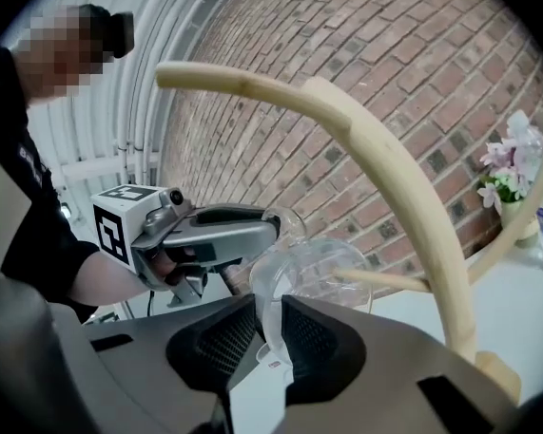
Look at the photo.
- What distance separates point (x=235, y=130) from the camera in millimeters? Format: JSON
- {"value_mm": 538}
- How far is point (x=332, y=181) from where the picture was taken in millimeters? Format: JSON
- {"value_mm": 364}
- How far does point (x=246, y=236) sit from point (x=243, y=169) in millimeters? Format: JSON
- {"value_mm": 489}
- camera to point (x=246, y=236) distance pls
Answer in millimeters. Format: JSON
- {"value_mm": 120}
